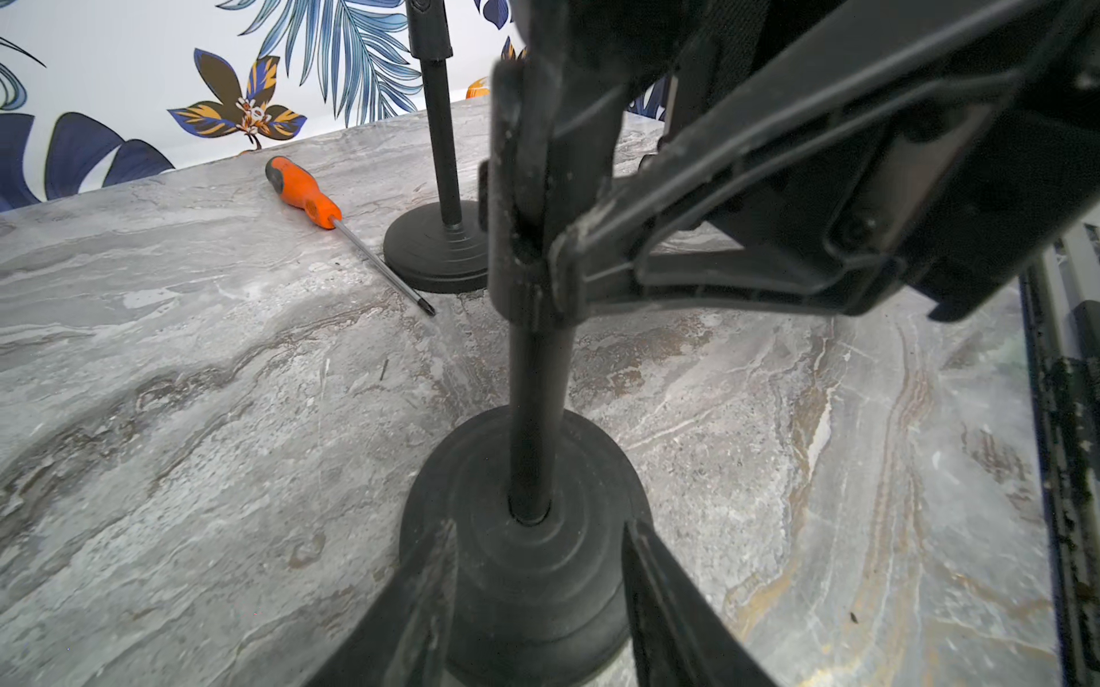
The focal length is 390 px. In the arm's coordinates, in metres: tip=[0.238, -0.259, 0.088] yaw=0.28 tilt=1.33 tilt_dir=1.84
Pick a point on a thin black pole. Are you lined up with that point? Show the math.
Thin black pole: at (533, 418)
Where the gripper would land if lowered vertically: (534, 620)
Error right in the picture ≈ -0.003 m
Error up in the picture ≈ 0.027 m
Picture right, in the arm's axes = (cos(yaw), sin(yaw)) = (cos(0.28), sin(0.28)) = (0.961, 0.276)
Picture up, in the arm's axes = (-sin(yaw), cos(yaw)) = (-0.276, 0.961)
Move = error right × picture right + error up × picture up = -0.003 × (0.961, 0.276) + 0.027 × (-0.276, 0.961) = (-0.010, 0.025) m
New position = tip + move = (0.238, -0.259) + (-0.010, 0.025) = (0.228, -0.234) m
Length of the move = √((-0.010)² + 0.025²) = 0.027 m
Lined up (within 0.02 m)? 0.027 ≥ 0.02, so no
